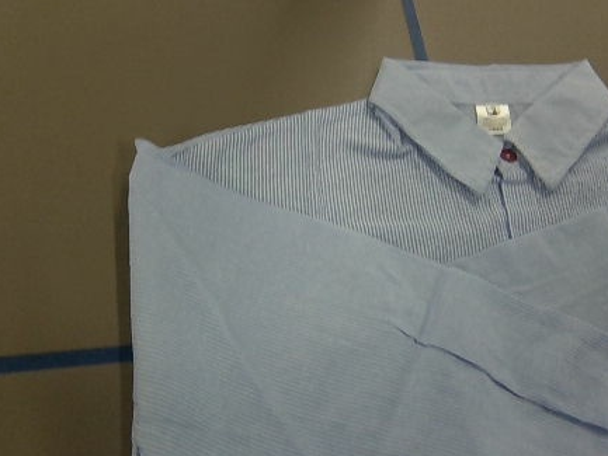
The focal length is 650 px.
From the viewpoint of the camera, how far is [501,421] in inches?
15.60

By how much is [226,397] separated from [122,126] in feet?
0.659

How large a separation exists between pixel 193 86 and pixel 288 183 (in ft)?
0.337

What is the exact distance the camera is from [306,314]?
40.9 cm

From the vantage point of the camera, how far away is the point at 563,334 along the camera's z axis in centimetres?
42.3

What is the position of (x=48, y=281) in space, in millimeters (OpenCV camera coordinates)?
(-158, 33, 400)

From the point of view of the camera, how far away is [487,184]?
18.56 inches

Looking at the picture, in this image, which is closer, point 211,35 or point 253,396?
point 253,396

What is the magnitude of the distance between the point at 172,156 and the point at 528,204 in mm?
253

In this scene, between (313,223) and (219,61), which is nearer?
(313,223)

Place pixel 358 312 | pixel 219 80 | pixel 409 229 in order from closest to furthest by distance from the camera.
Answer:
pixel 358 312, pixel 409 229, pixel 219 80

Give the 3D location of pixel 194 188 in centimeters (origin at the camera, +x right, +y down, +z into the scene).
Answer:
(-7.4, -2.6, 43.8)

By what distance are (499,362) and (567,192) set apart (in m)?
0.145

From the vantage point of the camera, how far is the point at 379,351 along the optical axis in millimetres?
404

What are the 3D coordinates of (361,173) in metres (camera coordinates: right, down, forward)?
(0.041, -0.039, 0.463)

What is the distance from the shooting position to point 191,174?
44.2cm

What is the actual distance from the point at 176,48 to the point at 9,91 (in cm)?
12.2

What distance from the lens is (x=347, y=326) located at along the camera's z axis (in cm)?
40.8

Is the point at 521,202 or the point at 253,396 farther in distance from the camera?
the point at 521,202

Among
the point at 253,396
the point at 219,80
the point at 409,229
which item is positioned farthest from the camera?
the point at 219,80

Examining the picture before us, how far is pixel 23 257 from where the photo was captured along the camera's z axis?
0.403m

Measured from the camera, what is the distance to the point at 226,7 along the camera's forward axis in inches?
20.01

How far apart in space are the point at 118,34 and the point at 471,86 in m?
0.269
